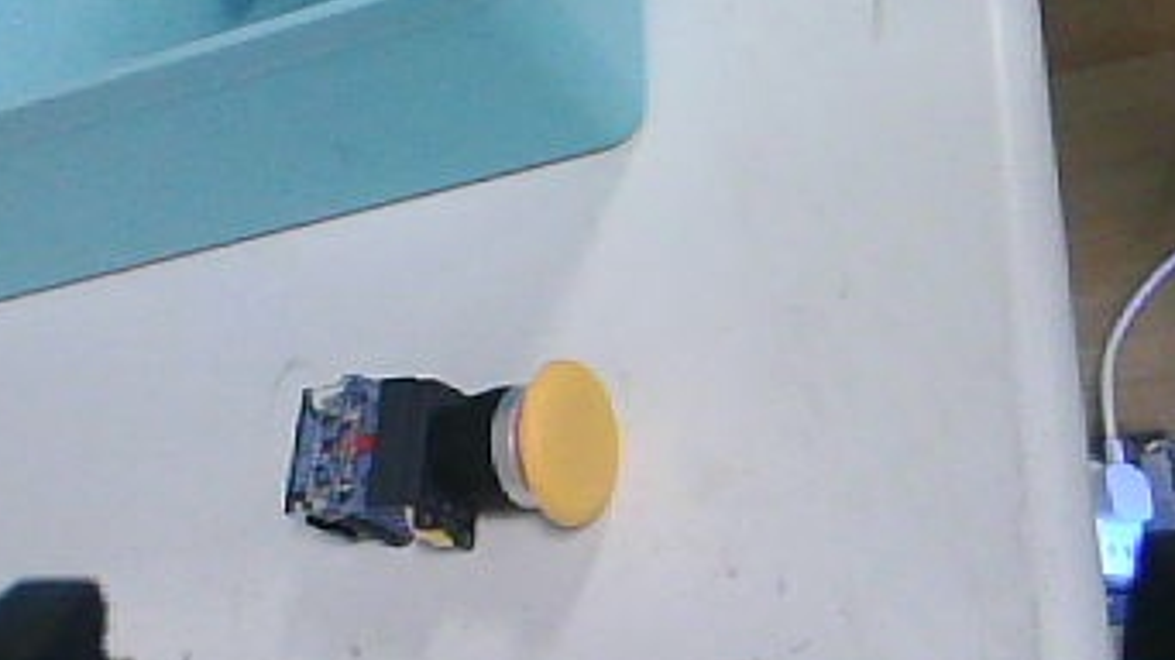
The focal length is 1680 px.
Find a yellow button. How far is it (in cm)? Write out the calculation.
Location: (565, 427)
Endpoints: (568, 362), (568, 524)
Apparent span = 524 - 362 = 162 px
Actual span: about 3.7 cm
Distance from the camera = focal length * actual span / apparent span = 1680 * 3.7 / 162 = 38.4 cm
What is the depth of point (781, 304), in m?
0.413
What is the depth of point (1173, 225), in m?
1.234
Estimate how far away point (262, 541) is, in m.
0.444
